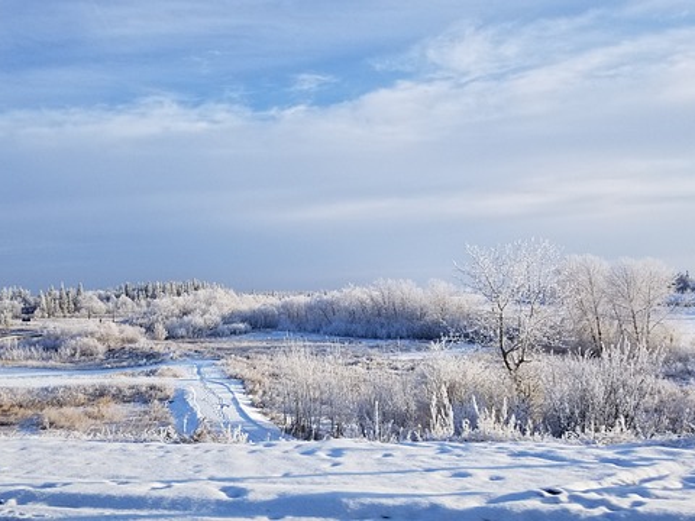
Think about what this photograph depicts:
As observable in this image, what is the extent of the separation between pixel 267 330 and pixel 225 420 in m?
42.2

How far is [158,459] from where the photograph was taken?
8.16m

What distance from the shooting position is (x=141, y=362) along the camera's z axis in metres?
37.3

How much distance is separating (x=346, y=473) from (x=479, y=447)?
2.14 meters

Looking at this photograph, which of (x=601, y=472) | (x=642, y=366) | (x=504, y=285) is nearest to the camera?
(x=601, y=472)

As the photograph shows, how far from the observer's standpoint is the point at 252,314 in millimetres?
63169

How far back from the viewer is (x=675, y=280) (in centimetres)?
3982

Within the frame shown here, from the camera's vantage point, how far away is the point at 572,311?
38242 millimetres

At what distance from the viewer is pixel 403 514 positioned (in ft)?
19.2

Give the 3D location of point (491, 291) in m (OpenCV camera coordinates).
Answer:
(3.53, 0.77, 18.78)

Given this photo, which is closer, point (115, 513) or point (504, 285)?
point (115, 513)

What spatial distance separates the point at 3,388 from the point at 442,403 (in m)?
17.3

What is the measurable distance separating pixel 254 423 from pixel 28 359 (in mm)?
28249

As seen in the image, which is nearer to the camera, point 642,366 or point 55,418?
point 642,366

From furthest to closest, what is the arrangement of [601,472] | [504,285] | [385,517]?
[504,285] → [601,472] → [385,517]

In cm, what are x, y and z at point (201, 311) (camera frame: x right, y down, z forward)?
(-1321, 468, 6828)

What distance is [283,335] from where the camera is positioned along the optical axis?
5478cm

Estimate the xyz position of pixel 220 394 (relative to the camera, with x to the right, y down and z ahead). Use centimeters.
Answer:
(-384, 406, 2280)

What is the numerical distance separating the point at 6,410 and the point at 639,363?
18.3 m

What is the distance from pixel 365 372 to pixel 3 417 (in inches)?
408

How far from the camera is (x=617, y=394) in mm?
12130

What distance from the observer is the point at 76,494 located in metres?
6.48
